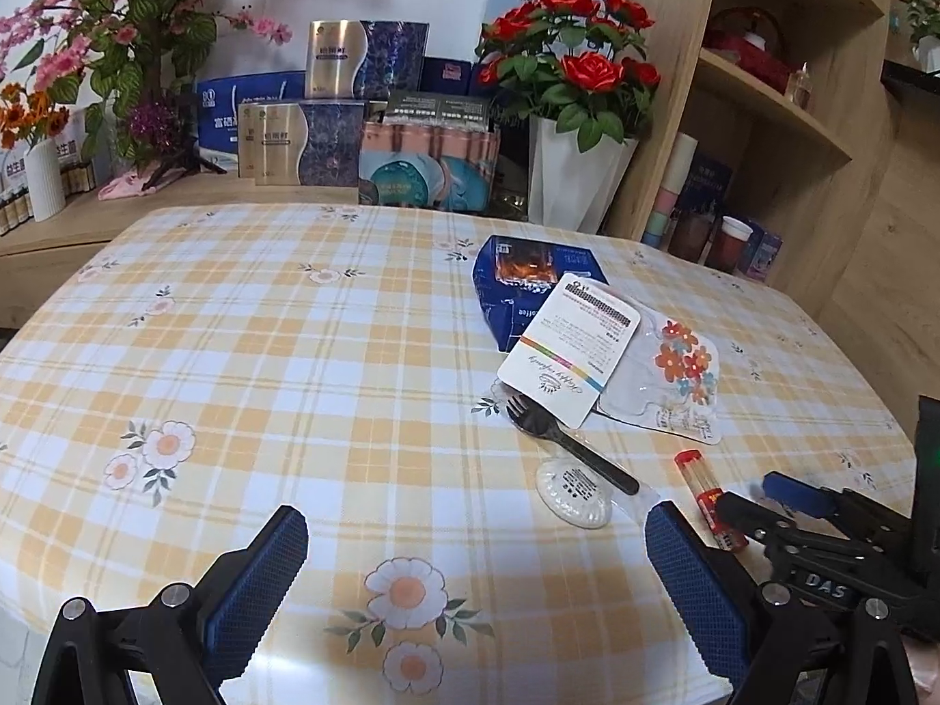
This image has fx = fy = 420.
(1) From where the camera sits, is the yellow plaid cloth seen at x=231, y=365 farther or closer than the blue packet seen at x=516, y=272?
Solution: closer
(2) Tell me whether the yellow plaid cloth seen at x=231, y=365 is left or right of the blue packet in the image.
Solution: left
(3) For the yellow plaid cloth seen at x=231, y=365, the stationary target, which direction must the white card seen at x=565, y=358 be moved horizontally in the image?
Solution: left
